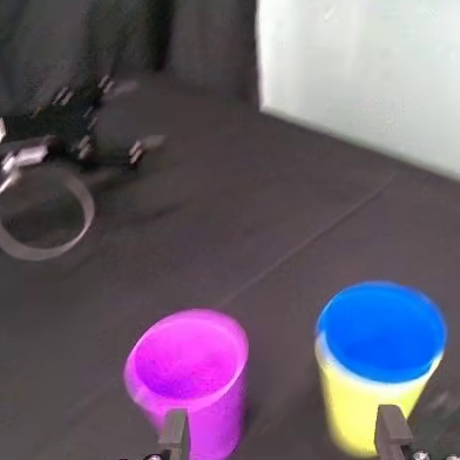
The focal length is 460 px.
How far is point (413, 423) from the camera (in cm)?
30.4
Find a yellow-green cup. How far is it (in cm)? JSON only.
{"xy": [380, 343], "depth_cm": 27.7}
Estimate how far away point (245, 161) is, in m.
0.587
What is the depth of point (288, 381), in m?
0.335
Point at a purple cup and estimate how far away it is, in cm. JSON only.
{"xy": [187, 363], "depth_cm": 29.5}
